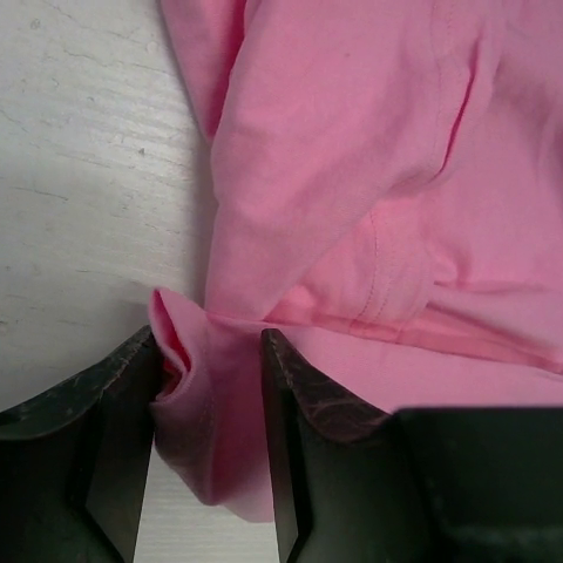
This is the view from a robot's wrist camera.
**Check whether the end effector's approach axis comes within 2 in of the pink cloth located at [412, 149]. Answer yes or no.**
no

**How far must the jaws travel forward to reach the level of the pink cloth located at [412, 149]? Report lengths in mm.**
approximately 47 mm

